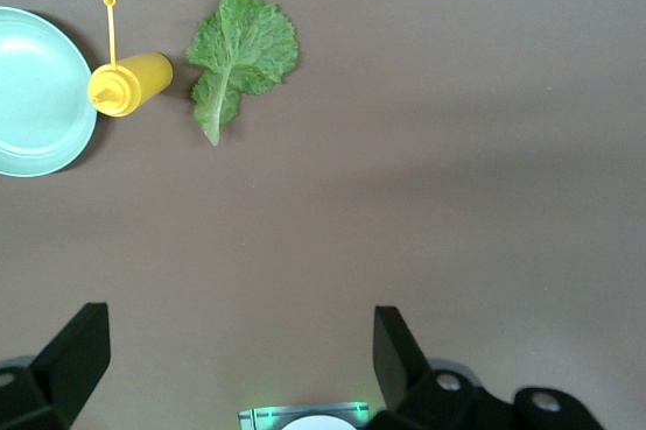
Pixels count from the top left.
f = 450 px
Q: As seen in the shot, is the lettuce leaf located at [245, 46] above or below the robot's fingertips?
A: above
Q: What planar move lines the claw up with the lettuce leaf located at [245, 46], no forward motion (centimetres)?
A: left 2.0, then up 13.9
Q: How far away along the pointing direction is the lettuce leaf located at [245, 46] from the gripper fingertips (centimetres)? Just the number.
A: 36.5
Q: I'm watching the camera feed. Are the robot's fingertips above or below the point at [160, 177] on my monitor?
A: below
